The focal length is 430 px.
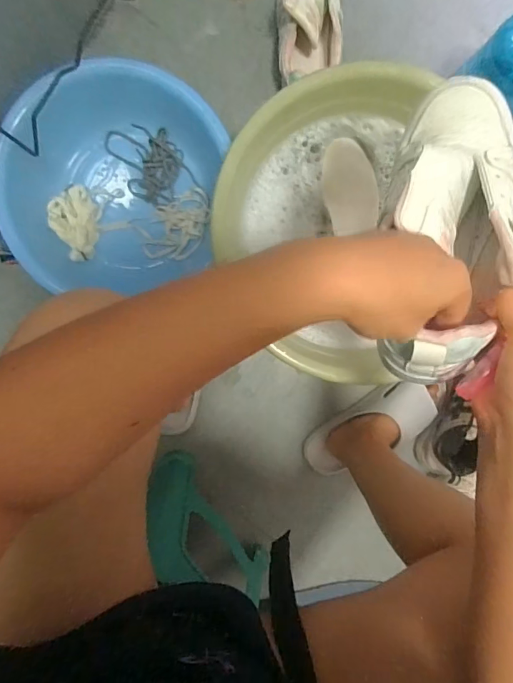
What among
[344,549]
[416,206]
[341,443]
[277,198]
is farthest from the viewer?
[344,549]

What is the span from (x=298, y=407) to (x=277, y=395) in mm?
42

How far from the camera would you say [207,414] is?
2.422 feet

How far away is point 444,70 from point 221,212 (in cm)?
43.7

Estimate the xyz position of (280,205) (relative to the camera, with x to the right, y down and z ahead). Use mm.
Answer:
(35, -197, 627)

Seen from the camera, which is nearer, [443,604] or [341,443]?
[443,604]

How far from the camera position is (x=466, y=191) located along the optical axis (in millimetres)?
326

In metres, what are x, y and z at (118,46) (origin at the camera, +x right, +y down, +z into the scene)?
(-0.212, -0.452, 0.666)

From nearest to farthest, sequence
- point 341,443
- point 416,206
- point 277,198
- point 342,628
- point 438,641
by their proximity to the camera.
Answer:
point 416,206
point 438,641
point 342,628
point 277,198
point 341,443

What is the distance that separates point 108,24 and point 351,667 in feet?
2.862

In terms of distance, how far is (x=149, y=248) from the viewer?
703mm

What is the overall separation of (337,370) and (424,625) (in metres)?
0.315

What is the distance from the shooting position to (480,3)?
0.675 m

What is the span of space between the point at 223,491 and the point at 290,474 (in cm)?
12.3

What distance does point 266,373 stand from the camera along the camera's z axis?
29.28 inches

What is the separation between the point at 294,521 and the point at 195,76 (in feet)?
2.544

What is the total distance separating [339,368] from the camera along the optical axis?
60.6 centimetres

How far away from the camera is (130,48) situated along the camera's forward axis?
66.9cm

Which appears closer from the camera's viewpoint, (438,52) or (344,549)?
(438,52)

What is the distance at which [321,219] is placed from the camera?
2.079ft

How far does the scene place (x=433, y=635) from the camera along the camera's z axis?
1.151 ft

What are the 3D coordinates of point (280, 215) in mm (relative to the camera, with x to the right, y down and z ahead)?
(35, -184, 631)

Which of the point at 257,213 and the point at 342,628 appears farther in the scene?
the point at 257,213
